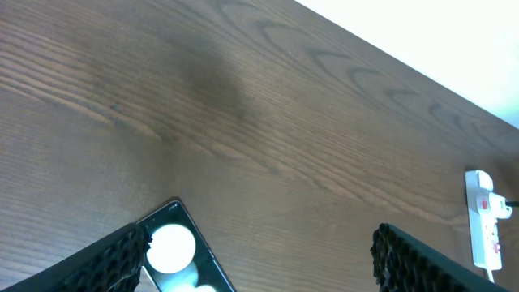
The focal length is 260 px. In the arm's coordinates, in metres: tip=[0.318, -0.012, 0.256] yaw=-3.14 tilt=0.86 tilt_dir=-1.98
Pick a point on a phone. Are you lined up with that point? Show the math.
Phone: pixel (203, 276)
Spot straight below the gripper: (170, 231)
Error right in the picture ~ 0.045 m
Error up in the picture ~ -0.053 m
Picture right, in the arm's axes = (cos(yaw), sin(yaw)) = (cos(-3.14), sin(-3.14)) = (-1.000, -0.002)
Picture up, in the arm's axes = (-sin(yaw), cos(yaw)) = (0.002, -1.000)
Move = error right * picture right + error up * picture up = 0.045 * (-1.000, -0.002) + (-0.053) * (0.002, -1.000) = (-0.045, 0.053) m
New position = tip + move = (0.318, -0.012) + (-0.045, 0.053) = (0.273, 0.041) m
Distance to move = sqrt((-0.045)**2 + 0.053**2) = 0.070 m
Lined up (within 0.02 m)? 0.070 >= 0.02, so no
